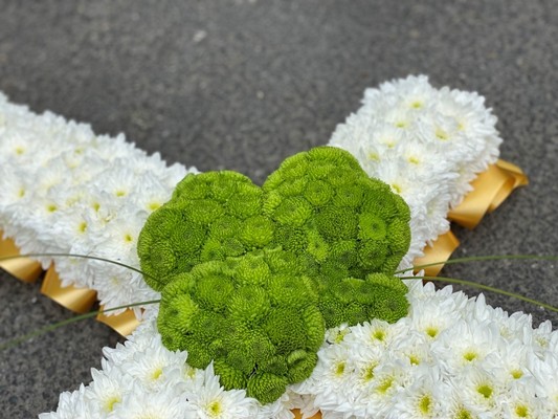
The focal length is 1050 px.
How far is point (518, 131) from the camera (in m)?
1.111
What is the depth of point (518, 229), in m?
1.024
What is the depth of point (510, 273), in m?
0.981
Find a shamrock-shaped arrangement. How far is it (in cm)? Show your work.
Pixel: (274, 266)
Endpoints: (159, 314), (406, 210)
Size in pixels = √((406 − 159)² + (314 − 210)²) = 268 px
Real size ≈ 21.0 cm
Depth = focal length × real size ÷ size in pixels = 1050 × 21.0 ÷ 268 = 82.3 cm
